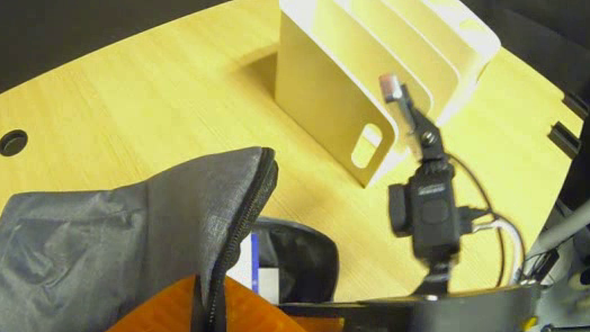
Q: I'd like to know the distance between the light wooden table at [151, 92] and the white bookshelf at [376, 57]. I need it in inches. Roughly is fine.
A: 14 in
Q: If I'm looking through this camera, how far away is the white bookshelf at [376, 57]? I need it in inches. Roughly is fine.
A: 19 in
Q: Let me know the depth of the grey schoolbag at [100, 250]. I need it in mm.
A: 349 mm
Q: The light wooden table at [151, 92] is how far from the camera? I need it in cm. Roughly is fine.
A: 55 cm
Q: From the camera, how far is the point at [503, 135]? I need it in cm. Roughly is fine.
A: 61 cm
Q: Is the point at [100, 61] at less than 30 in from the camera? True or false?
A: true
